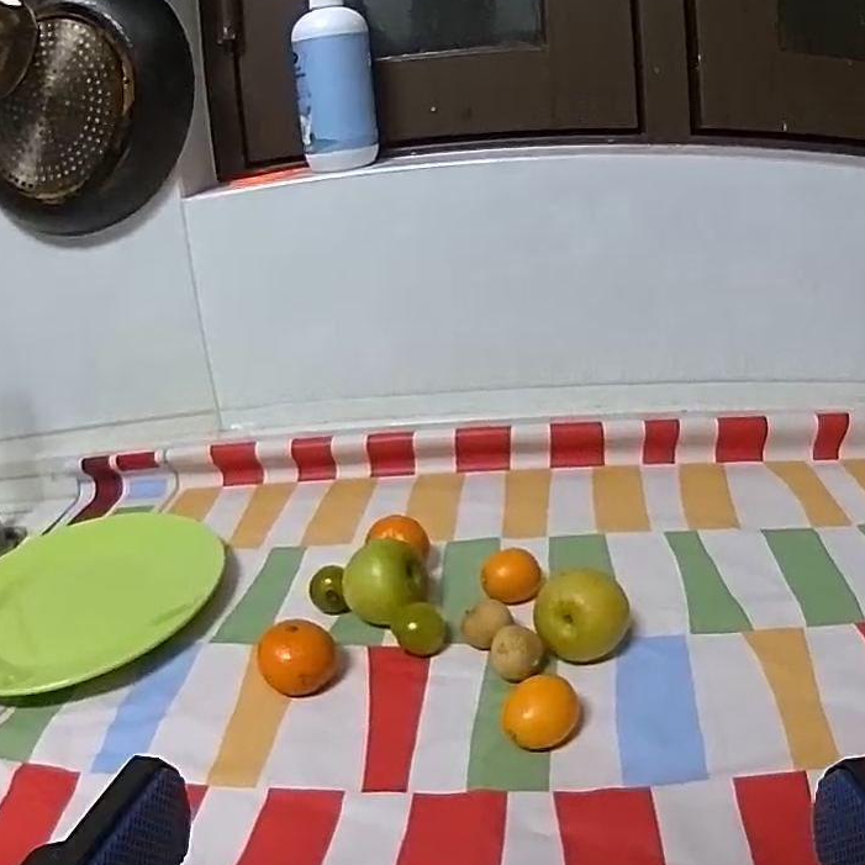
Ignore everything else; how wide is the green apple at (583,608)? Answer in centimetres. Just the number. 5
Can you tell me whether the green apple at (583,608) or the green plate is closer to the camera? green apple
Could you work out the distance between the green apple at (583,608) and the green plate at (89,597)? Answer in centimetres. Just the number. 34
